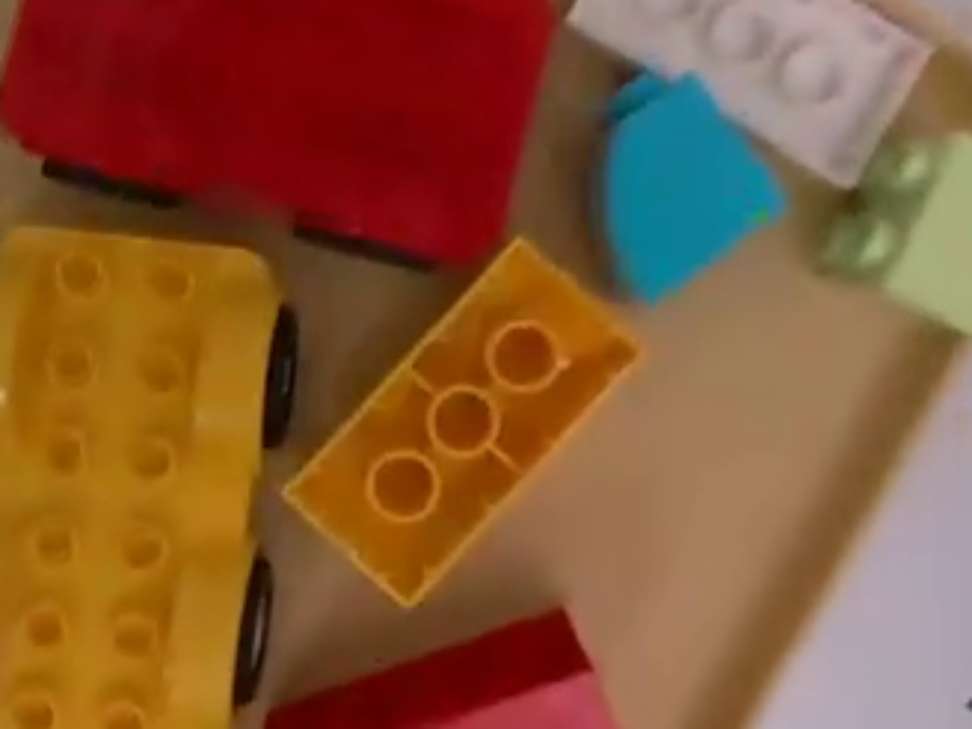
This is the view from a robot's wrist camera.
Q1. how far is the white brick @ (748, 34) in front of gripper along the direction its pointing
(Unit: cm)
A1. 15.1

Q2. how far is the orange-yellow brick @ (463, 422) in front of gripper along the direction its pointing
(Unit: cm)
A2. 10.7

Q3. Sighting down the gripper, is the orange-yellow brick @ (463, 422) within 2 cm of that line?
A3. No.

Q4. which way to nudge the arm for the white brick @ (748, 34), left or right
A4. right

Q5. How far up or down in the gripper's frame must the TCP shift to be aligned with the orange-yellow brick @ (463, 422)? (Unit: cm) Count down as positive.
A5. 5.3

